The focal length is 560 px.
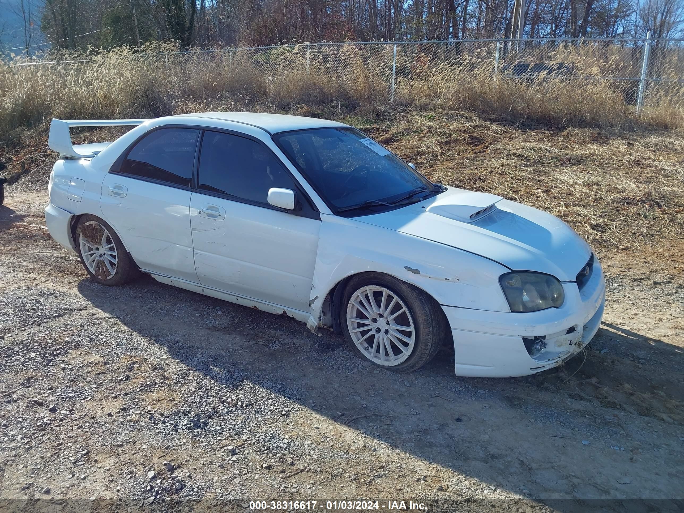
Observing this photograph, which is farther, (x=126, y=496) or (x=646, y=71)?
(x=646, y=71)

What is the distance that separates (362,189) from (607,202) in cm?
485

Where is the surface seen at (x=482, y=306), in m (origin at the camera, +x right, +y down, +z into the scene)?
(0.86, 0.31, 3.41)

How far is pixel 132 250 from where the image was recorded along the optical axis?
493 centimetres

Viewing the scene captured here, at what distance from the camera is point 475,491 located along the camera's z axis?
2750 mm

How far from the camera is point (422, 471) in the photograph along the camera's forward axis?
289 centimetres

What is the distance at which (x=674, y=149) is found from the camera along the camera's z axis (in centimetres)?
990

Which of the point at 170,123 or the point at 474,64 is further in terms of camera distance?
the point at 474,64

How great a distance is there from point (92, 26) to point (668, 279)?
3030 cm

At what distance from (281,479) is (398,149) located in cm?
841

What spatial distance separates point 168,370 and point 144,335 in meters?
0.65

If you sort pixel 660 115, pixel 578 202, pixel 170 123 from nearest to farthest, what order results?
pixel 170 123
pixel 578 202
pixel 660 115

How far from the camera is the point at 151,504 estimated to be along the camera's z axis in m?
2.65

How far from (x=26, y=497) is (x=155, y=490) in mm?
607

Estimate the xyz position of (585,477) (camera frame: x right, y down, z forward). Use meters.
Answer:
(1.24, 1.12, 2.83)

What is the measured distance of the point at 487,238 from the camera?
3.68 metres

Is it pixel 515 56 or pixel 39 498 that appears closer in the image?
pixel 39 498

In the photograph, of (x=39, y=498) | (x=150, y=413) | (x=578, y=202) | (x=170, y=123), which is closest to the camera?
(x=39, y=498)

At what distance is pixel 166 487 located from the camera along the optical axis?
2.75m

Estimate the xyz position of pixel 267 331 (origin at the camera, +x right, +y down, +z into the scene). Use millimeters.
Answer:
(-599, 606, 4480)

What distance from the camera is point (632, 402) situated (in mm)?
3484

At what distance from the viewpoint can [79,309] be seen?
15.8 feet

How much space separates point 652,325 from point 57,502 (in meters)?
4.45
